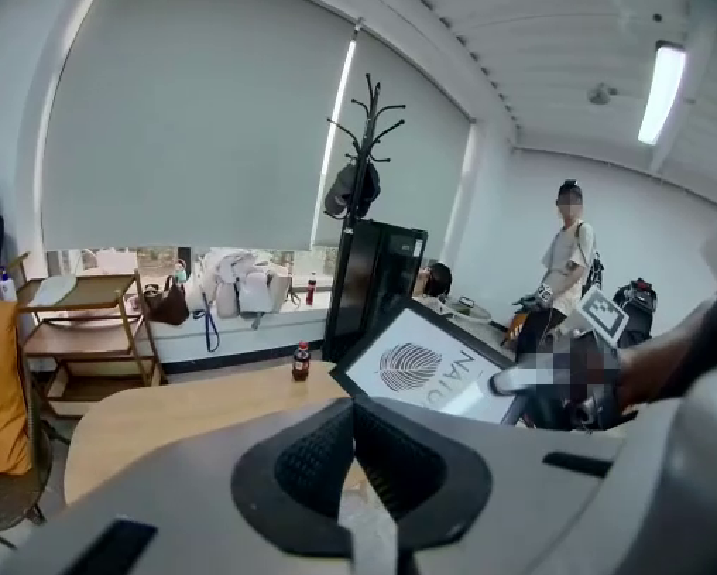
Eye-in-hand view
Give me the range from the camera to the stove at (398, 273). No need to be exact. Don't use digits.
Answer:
Stove not found.
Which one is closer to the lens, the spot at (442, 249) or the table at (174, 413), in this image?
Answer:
The table at (174, 413).
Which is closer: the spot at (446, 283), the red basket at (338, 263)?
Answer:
Red basket not found.
